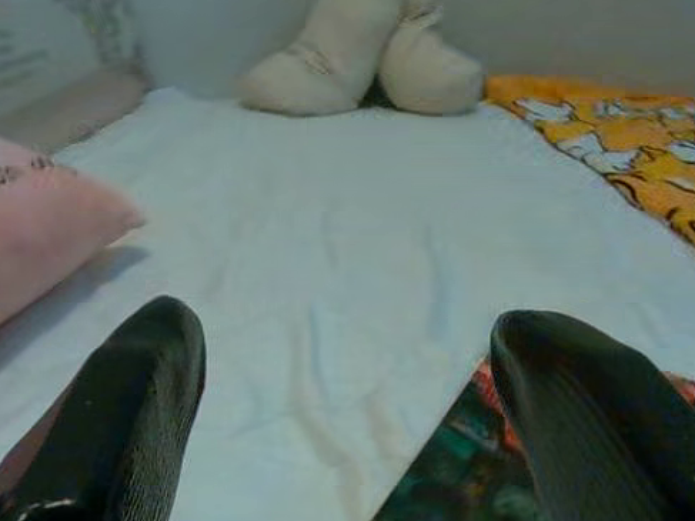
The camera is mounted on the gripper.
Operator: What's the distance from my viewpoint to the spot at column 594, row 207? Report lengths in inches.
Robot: 28.7 inches.
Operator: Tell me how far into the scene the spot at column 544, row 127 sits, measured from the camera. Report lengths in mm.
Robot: 1082 millimeters.
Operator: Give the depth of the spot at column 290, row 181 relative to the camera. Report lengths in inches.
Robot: 29.9 inches.
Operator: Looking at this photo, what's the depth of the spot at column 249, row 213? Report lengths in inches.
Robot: 25.7 inches.
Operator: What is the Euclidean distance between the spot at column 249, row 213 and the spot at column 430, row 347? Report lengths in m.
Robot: 0.300 meters.
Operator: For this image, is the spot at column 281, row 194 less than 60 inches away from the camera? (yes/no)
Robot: Yes.
